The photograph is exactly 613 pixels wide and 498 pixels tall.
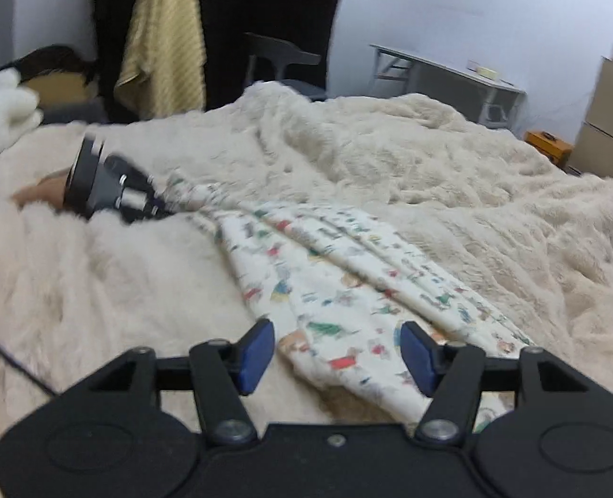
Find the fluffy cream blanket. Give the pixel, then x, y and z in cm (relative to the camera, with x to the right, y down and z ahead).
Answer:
(443, 173), at (31.5, -17.6, 75.7)

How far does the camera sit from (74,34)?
4.716ft

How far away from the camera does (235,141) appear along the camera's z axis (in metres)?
0.883

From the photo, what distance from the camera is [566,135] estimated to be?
5.132 feet

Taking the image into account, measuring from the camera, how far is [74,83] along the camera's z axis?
1048 millimetres

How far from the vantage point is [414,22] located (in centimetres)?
223.6

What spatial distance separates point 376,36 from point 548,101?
1476 mm

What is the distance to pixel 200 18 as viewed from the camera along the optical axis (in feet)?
4.260

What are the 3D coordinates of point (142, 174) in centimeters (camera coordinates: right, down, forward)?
(-27.4, -12.2, 53.1)

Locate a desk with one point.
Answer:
[448,78]

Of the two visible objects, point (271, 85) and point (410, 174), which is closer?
point (410, 174)

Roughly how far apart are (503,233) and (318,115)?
0.603 m

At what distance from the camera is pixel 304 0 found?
6.371ft

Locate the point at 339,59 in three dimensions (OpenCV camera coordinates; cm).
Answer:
(22.5, -144.8, 241.8)

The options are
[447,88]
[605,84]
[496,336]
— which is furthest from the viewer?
[447,88]

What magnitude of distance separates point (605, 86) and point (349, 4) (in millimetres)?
1903

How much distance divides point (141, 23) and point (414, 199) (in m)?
1.316

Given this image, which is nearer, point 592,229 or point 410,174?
point 592,229

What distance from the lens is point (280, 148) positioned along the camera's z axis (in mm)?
846
